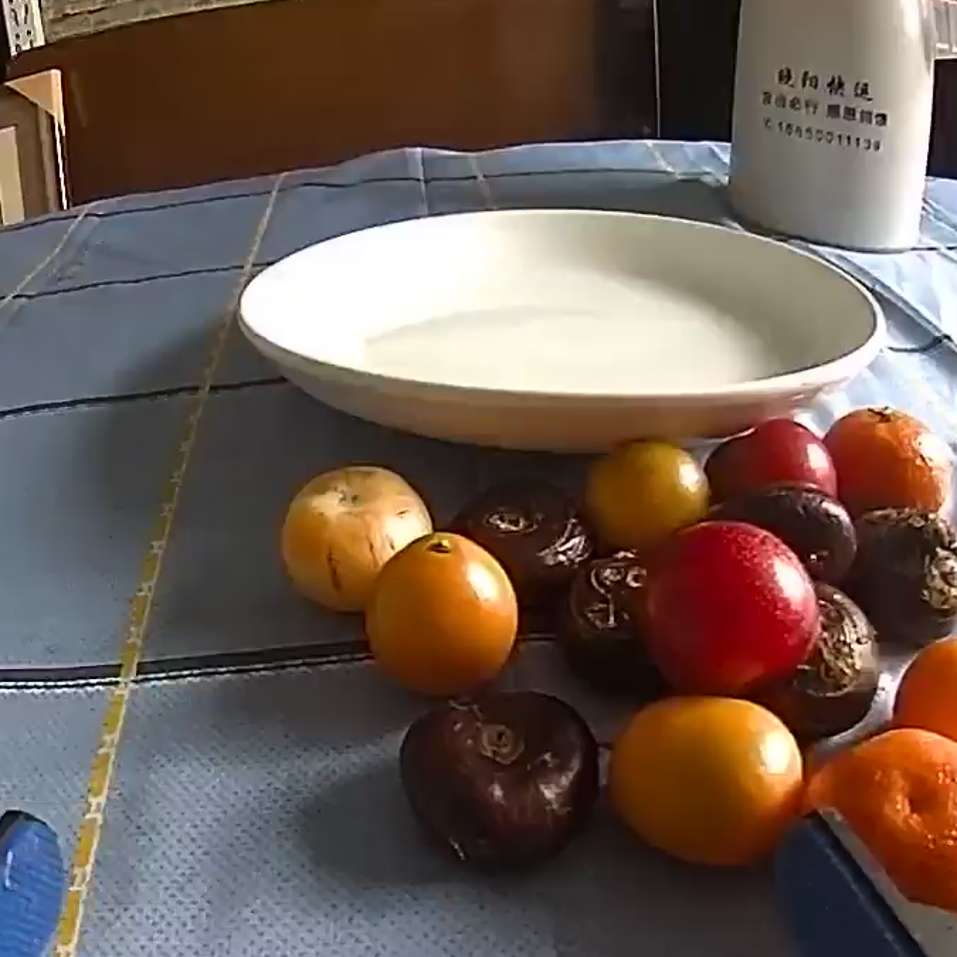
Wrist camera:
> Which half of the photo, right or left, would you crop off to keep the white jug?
left
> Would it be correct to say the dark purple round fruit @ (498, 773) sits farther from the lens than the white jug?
no
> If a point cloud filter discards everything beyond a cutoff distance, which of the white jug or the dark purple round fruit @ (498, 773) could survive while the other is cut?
the dark purple round fruit
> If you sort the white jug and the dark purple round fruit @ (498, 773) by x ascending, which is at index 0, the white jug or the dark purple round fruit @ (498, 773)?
the dark purple round fruit
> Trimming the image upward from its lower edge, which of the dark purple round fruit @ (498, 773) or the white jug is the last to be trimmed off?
the white jug
